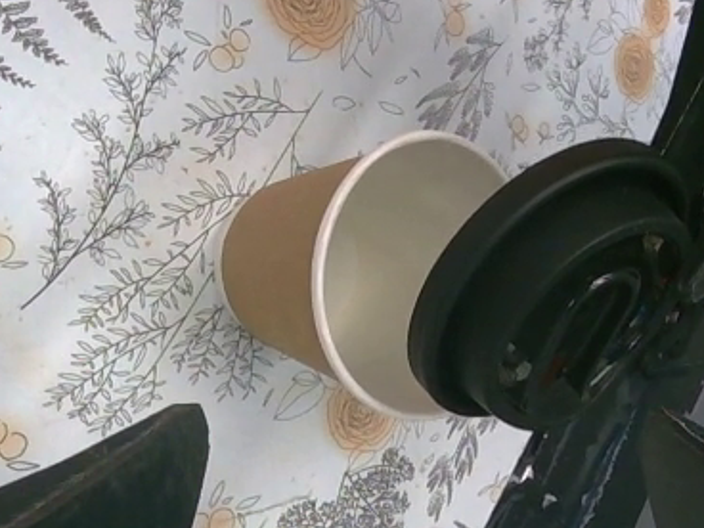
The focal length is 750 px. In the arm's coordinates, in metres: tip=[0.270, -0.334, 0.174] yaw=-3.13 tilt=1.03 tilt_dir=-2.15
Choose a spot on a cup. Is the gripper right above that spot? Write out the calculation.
Cup: pixel (358, 242)
Where the gripper would land: (132, 356)
Error right in the picture ≈ 0.081 m
Error up in the picture ≈ 0.041 m
Picture right, in the arm's axes = (cos(yaw), sin(yaw)) = (cos(-3.13), sin(-3.13)) = (-1.000, -0.012)
Picture up, in the arm's axes = (-sin(yaw), cos(yaw)) = (0.012, -1.000)
Move = error right × picture right + error up × picture up = 0.081 × (-1.000, -0.012) + 0.041 × (0.012, -1.000) = (-0.081, -0.042) m
Goal = tip + move = (0.270, -0.334) + (-0.081, -0.042) = (0.189, -0.376) m
Distance to move = √((-0.081)² + (-0.042)²) = 0.091 m
Lined up (within 0.02 m)? 0.091 ≥ 0.02, so no
